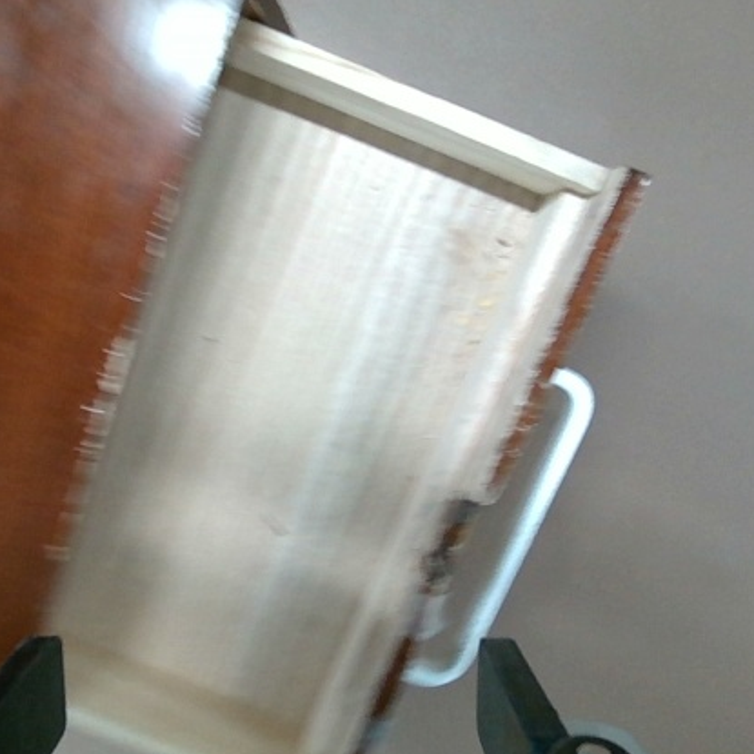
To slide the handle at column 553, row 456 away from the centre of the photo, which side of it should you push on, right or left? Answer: left
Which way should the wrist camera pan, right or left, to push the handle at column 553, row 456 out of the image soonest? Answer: left
